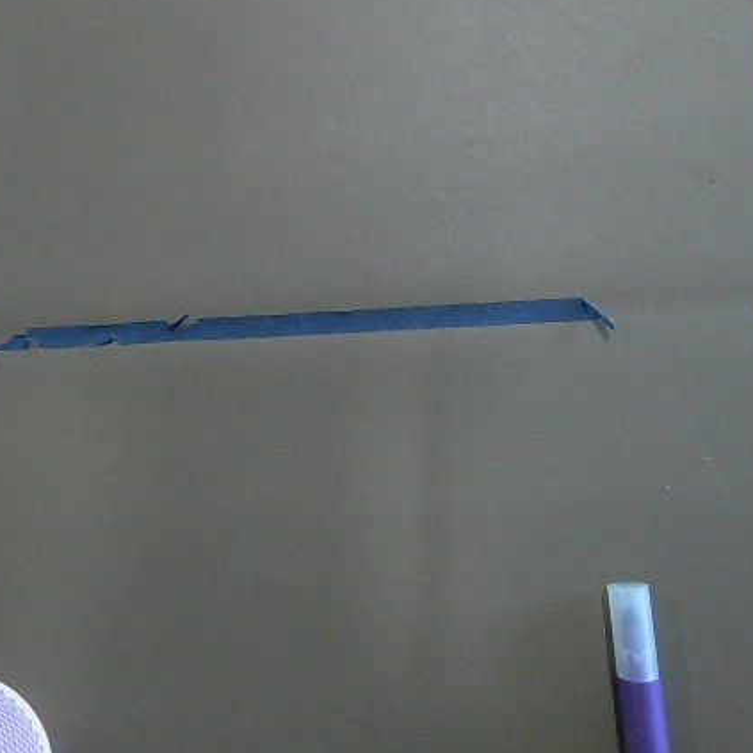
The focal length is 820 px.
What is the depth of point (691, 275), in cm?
34.7
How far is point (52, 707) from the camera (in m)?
0.357
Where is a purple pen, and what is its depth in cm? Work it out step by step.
Position in the image: (641, 723)
Edge pixels: (615, 686), (659, 681)
Apparent span = √((659 − 615)² + (686 − 681)²) = 44 px
Actual span ≈ 1.6 cm
Distance from the camera = focal length × actual span / apparent span = 820 × 1.6 / 44 = 29.8 cm
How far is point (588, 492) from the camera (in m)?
0.341
